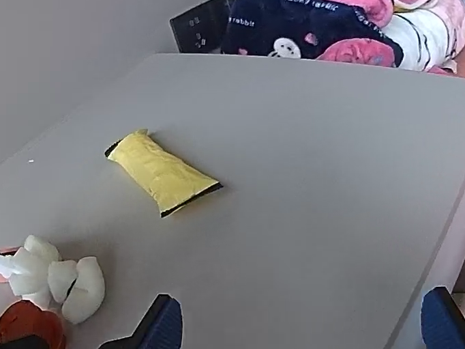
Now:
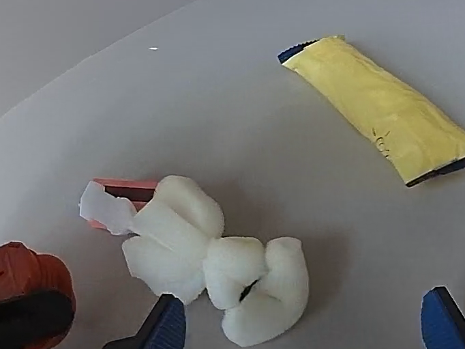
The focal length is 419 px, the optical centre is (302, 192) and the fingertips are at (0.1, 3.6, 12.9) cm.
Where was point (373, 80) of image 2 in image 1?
[149, 157]
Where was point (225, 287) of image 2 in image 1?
[58, 289]
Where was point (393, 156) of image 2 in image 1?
[158, 201]
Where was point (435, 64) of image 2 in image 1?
[208, 134]
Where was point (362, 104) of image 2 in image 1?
[143, 174]
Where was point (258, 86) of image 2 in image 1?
[97, 177]
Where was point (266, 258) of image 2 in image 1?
[77, 268]
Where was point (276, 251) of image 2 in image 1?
[82, 264]
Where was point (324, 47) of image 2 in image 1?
[127, 141]
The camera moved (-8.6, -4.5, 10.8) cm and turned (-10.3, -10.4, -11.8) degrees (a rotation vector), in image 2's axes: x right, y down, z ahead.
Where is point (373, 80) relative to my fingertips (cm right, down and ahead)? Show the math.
In image 1: (149, 157)
Lens distortion: too large to triangulate
Estimated depth ≈ 20.9 cm
Right of the camera = (x - centre x) × depth / focal length = (373 - 302) × 20.9 / 419 = 3.5 cm
Down from the camera = (y - centre y) × depth / focal length = (80 - 192) × 20.9 / 419 = -5.6 cm
Offset = (right, down, depth) - fingertips = (3.5, -5.6, 20.9) - (0.1, 3.6, 12.9) = (3.4, -9.2, 8.0) cm
If I closed now, would that point be between the fingertips? no
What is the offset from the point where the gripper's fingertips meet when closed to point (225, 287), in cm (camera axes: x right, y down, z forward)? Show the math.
In image 1: (58, 289)
Lens distortion: significant, but it mostly cancels in the depth
With the camera's turn undone = (58, 289) rotated by (10.3, 10.4, 11.8) degrees = (148, 168)
Shift in y = 168 - 287 = -119 px
Pixels from centre = 168 - 192 = -24 px
Depth = (focal length × move down - pixels from centre × move ahead) / shift = (419 × (-4.5) - (-24) × 10.8) / (-119) = (-1885.5 - (-259.2)) / (-119) = -1626.3 / (-119) = 13.7 cm
Right of the camera = (x - centre x) × depth / focal length = (225 - 302) × 13.7 / 419 = -2.5 cm
Down from the camera = (y - centre y) × depth / focal length = (287 - 192) × 13.7 / 419 = 3.1 cm
Offset = (right, down, depth) - fingertips = (-2.5, 3.1, 13.7) - (0.1, 3.6, 12.9) = (-2.6, -0.5, 0.8) cm
If I closed now, would that point be between the fingertips? maybe
